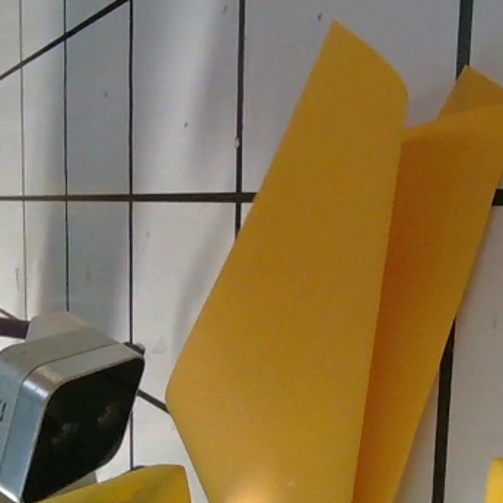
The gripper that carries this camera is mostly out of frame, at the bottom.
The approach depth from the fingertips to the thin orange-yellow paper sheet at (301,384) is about 4.3 cm.
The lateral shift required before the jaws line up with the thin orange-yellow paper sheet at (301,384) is 0.7 cm left.
